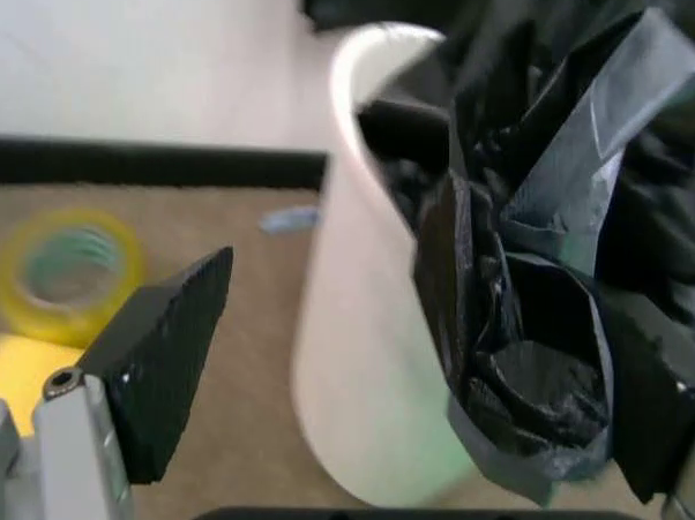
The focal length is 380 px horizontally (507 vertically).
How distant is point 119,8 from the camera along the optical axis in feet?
1.244

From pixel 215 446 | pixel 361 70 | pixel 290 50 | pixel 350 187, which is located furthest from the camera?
pixel 290 50

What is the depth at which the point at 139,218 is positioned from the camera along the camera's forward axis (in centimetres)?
47.2

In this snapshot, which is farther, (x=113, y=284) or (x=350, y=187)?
(x=113, y=284)

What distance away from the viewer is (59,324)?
34.1 centimetres

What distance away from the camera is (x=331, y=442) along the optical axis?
0.357m

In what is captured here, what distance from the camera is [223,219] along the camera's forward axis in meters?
0.517

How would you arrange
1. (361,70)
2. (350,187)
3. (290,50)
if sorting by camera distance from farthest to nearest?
(290,50) → (361,70) → (350,187)

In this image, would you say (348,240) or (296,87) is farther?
(296,87)

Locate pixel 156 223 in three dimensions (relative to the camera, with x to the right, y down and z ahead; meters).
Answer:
(-0.244, -0.036, 0.478)

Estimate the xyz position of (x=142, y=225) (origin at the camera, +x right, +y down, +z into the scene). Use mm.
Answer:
(-257, -33, 468)

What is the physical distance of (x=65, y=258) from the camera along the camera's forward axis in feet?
1.300

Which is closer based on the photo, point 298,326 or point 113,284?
point 113,284

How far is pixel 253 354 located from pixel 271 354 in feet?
0.070

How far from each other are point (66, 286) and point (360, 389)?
32.9 cm

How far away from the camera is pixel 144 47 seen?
409 millimetres

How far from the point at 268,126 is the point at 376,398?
34.9cm

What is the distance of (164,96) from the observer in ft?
1.471

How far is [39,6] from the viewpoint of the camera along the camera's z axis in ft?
1.167

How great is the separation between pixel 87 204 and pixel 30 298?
0.443ft

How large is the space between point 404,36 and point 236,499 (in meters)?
0.351

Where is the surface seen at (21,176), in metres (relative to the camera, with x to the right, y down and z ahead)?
(-0.380, -0.073, 0.433)

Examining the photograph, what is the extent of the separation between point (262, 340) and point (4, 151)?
1.078 feet
